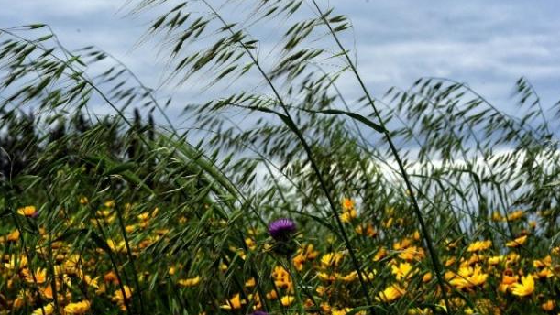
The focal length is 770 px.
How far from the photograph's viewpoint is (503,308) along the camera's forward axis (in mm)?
3047

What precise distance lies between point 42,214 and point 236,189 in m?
0.67

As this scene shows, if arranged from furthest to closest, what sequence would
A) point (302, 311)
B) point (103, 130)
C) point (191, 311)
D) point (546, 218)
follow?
point (546, 218) > point (191, 311) > point (103, 130) > point (302, 311)

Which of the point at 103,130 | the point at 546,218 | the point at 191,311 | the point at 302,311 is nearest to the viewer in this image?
the point at 302,311

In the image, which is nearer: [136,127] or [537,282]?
[136,127]

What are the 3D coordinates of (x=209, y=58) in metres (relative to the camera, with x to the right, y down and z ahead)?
(-0.19, -0.27, 2.12)

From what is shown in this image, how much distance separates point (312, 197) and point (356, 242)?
0.27 meters

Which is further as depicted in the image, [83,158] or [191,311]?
[191,311]

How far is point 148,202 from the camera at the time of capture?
2171 mm

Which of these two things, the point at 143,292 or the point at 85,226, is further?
the point at 143,292

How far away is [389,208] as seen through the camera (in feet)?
11.4

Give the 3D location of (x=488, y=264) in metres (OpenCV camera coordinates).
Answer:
(0.90, 0.46, 3.35)

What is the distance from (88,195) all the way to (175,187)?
49 centimetres

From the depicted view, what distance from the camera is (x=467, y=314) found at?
8.81ft

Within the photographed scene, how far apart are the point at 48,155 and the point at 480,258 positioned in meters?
1.84

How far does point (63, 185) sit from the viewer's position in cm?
235

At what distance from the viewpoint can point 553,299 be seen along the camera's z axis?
304cm

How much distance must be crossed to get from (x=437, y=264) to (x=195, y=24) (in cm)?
96

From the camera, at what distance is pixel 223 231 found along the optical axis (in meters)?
1.99

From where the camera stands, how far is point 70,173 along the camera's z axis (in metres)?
2.32

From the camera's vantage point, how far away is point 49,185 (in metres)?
2.47

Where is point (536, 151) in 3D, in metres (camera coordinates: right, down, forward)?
(1.30, -0.03, 3.92)

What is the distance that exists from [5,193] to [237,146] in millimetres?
1107
